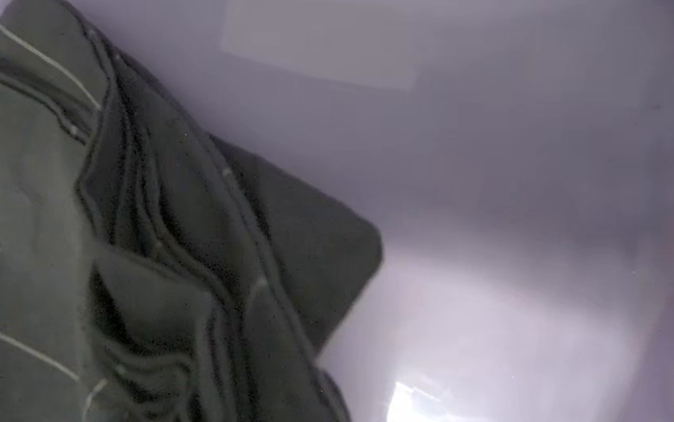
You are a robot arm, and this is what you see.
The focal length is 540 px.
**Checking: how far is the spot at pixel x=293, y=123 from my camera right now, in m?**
0.138 m

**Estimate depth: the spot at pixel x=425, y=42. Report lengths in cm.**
12.9 cm

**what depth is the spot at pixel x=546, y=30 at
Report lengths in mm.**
123 mm

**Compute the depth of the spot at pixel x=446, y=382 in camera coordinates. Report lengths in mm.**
147 mm

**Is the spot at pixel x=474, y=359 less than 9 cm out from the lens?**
no

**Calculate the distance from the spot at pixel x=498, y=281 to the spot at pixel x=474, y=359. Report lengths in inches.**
0.8 in

